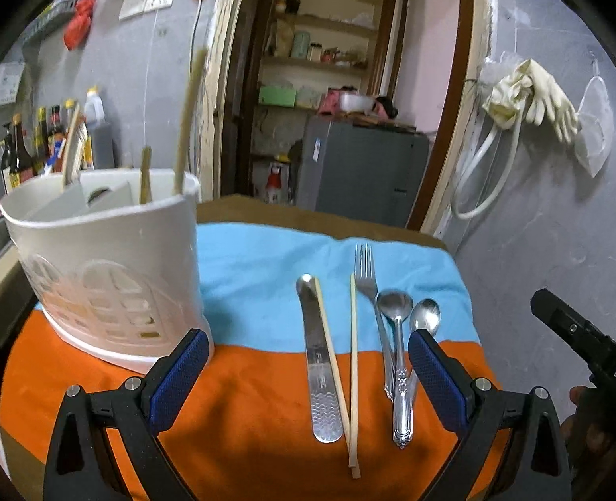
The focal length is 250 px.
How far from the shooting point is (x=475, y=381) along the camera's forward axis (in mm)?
61

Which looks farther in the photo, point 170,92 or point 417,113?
point 417,113

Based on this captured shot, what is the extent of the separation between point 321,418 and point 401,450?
0.065 m

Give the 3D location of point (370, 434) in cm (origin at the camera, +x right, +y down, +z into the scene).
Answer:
(4.4, 12.7, 13.1)

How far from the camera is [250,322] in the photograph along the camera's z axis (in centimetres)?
19.8

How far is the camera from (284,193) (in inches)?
62.20

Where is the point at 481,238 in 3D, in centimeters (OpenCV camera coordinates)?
(55.5, -4.4, 64.3)

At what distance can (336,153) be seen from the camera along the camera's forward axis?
917 mm

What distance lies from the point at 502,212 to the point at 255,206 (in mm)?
685

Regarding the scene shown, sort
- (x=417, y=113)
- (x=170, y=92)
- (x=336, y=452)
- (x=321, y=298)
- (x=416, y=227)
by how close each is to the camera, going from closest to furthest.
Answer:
(x=336, y=452), (x=321, y=298), (x=170, y=92), (x=416, y=227), (x=417, y=113)

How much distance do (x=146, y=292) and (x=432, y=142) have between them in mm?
1175

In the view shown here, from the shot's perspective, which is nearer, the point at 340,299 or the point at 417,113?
the point at 340,299

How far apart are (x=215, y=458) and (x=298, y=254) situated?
212 millimetres

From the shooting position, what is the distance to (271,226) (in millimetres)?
287

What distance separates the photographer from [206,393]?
0.137m

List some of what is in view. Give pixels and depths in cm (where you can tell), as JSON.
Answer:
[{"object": "knife", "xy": [319, 359], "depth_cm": 17.8}, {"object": "fork", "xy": [366, 280], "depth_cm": 26.0}, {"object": "white utensil holder", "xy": [105, 272], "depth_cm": 8.2}, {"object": "open doorway", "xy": [337, 112], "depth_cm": 117.5}, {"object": "grey wall", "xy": [544, 212]}]

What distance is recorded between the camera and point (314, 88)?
155.0cm

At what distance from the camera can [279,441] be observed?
119 millimetres
